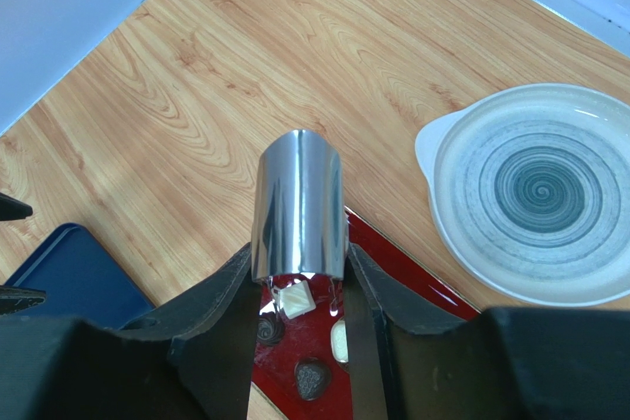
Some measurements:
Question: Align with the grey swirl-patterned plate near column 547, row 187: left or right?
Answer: right

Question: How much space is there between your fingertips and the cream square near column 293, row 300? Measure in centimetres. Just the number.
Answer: 18.6

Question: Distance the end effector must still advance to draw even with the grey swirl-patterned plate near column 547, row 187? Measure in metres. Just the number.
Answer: 0.133

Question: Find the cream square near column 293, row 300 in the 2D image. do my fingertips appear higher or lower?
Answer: higher

